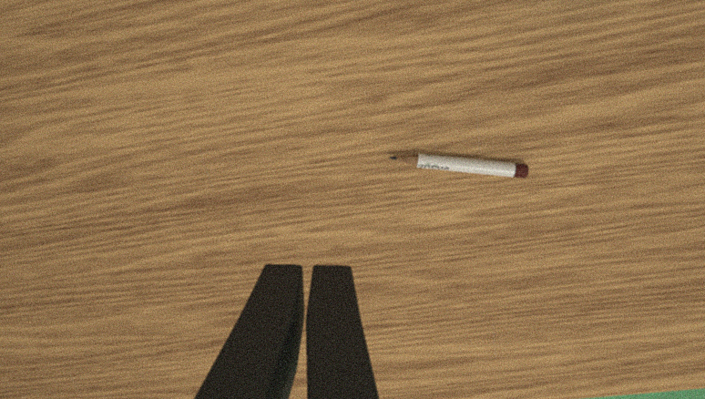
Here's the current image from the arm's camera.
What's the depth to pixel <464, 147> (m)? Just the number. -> 0.382
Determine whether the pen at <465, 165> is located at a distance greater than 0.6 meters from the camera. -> Nope
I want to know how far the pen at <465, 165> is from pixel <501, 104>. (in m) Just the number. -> 0.049
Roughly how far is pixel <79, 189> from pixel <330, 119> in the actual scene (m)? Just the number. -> 0.211
